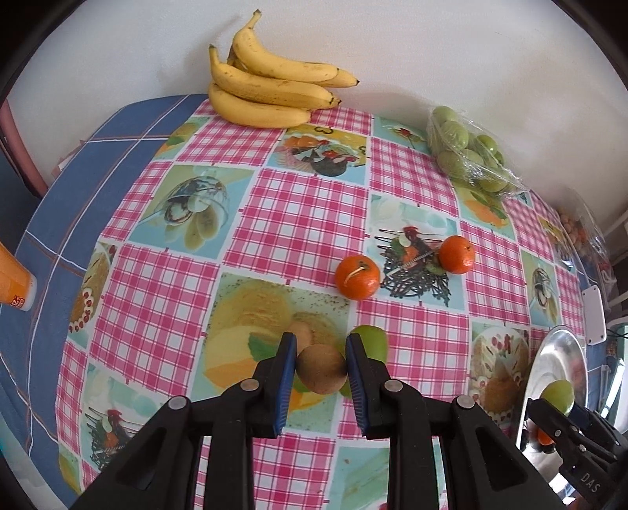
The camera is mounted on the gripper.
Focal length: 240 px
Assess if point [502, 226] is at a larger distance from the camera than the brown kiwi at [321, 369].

yes

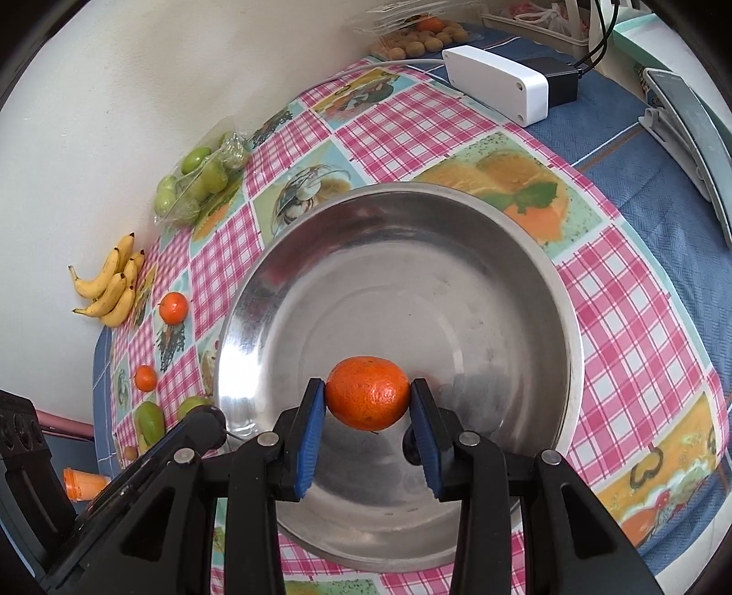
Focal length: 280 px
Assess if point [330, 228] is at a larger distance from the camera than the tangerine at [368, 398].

yes

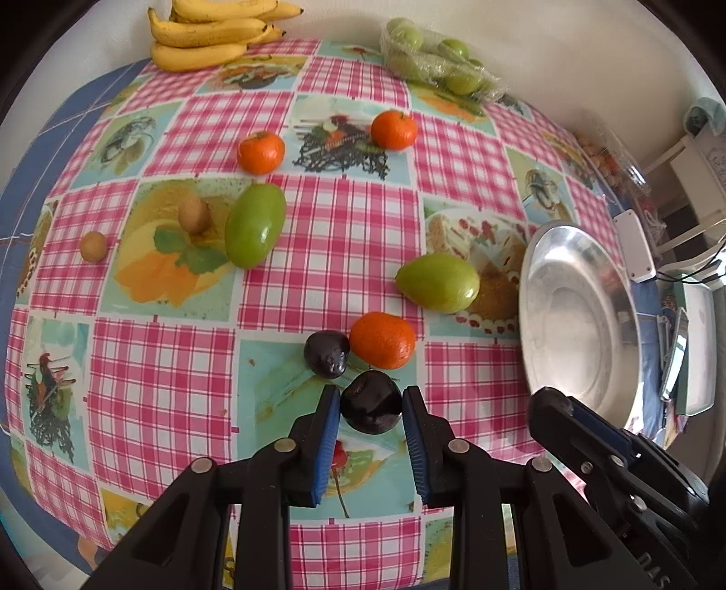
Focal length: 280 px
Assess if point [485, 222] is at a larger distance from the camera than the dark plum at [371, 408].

yes

